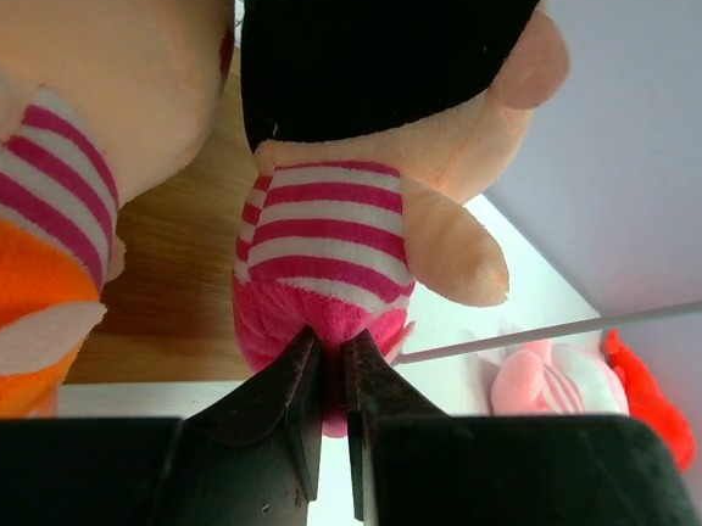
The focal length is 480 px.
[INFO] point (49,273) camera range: 9.0 cm
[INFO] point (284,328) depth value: 14.0 cm
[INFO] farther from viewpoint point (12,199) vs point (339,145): Point (339,145)
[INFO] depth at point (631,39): 37.4 cm
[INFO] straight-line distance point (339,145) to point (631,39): 34.8 cm
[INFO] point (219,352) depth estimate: 22.3 cm
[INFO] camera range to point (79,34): 10.4 cm
